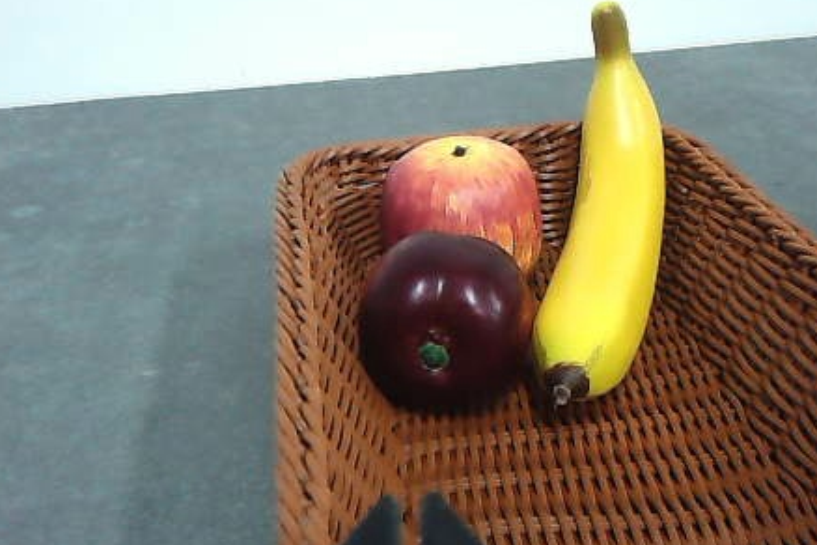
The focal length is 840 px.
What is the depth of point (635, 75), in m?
0.396
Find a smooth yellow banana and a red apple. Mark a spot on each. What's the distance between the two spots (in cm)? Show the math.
Smooth yellow banana: pixel (607, 204), depth ≈ 34.9 cm
Red apple: pixel (457, 195), depth ≈ 34.0 cm
Gap in the image plane ≈ 6.2 cm
Depth gap = 34.9 - 34.0 = 0.9 cm
Straight-line distance = √(gap in the image plane² + depth gap²) = √(6.2² + 0.9²) = 6.3 cm
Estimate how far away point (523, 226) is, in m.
0.352
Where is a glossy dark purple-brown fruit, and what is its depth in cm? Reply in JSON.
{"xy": [444, 321], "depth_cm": 28.8}
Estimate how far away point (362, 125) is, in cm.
60.9
